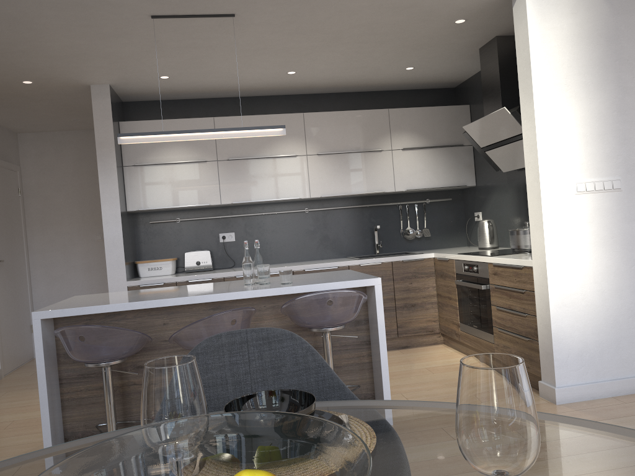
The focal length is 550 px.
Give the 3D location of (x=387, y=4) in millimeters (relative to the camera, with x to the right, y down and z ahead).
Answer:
(435, -1444, 3402)

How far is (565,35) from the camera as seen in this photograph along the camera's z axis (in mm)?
3266

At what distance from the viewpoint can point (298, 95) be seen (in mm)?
5429

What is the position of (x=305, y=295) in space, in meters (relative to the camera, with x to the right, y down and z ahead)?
(-0.06, 0.29, 2.79)

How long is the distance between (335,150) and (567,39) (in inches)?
92.0

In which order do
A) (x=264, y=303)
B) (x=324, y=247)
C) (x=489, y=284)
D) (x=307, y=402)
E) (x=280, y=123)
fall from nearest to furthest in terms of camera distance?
(x=307, y=402) < (x=264, y=303) < (x=489, y=284) < (x=280, y=123) < (x=324, y=247)

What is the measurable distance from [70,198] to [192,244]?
1933mm

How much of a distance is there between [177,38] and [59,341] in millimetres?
2070

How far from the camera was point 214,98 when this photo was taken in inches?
209

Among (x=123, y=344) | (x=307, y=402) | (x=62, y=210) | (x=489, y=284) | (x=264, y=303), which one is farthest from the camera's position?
(x=62, y=210)

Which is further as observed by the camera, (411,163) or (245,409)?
(411,163)

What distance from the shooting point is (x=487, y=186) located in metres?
5.16

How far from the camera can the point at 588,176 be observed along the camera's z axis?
3291 mm

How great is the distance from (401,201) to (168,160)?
231cm

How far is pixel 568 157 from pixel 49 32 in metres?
3.25

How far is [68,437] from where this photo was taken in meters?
3.01

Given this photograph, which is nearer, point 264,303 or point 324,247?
point 264,303

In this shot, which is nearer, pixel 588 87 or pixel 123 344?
pixel 123 344

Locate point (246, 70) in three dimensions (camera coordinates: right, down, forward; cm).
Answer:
(-58, -137, 451)

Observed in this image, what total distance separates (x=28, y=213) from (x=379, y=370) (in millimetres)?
4801

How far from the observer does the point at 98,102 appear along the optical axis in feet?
15.0

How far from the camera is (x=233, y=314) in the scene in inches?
108

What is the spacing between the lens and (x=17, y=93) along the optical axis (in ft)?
15.1
